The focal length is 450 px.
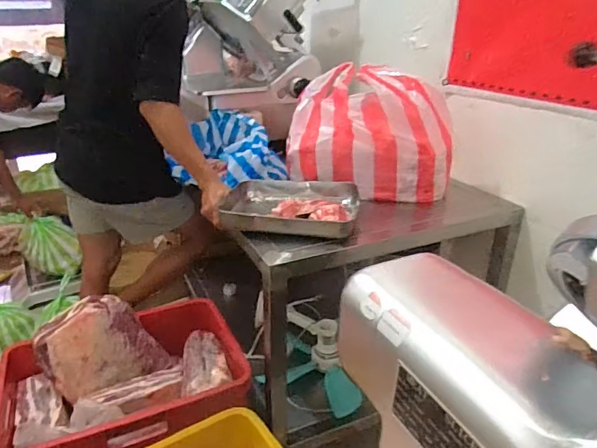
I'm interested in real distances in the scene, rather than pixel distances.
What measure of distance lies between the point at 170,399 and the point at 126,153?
0.76 m

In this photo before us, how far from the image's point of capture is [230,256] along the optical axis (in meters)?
1.73

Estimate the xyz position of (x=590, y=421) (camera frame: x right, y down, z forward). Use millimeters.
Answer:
(231, 156, 372)

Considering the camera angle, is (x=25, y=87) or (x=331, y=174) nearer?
(x=331, y=174)

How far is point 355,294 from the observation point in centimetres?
52.9

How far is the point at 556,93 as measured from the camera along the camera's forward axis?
40.17 inches

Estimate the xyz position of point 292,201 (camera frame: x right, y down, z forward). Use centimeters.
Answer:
(-1.5, -5.2, 103.8)

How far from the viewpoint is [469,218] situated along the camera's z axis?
1.20m

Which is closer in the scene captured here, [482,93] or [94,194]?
[482,93]

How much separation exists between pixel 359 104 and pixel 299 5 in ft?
2.26

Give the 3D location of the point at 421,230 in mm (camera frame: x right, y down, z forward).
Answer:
(322, 17, 1203)

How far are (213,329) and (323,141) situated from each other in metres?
0.56

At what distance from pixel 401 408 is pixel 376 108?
744mm

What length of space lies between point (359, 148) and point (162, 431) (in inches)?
30.45

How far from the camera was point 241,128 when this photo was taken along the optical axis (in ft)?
4.57

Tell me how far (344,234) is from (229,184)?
0.38m

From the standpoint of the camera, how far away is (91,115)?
4.427 feet

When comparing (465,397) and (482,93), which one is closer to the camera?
(465,397)

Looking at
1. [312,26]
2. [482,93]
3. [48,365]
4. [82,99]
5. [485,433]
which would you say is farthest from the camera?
[312,26]

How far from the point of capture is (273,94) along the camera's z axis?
1.55 m

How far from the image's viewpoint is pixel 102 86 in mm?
1309

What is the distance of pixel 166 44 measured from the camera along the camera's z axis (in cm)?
120.9

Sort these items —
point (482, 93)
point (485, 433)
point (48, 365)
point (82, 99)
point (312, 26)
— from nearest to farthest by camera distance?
point (485, 433) < point (48, 365) < point (482, 93) < point (82, 99) < point (312, 26)
